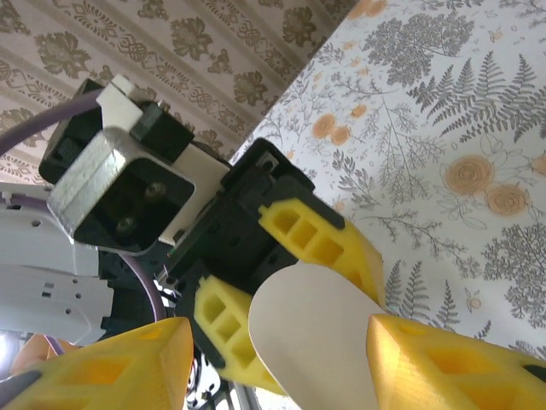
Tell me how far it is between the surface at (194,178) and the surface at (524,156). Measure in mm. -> Around 279 mm, point to point.
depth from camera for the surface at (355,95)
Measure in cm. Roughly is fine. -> Its depth is about 46 cm.
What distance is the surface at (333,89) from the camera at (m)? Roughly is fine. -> 0.49 m.
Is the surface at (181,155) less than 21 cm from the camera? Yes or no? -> yes
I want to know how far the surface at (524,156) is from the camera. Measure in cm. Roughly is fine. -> 28 cm, roughly.
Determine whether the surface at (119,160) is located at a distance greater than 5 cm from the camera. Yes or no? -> yes
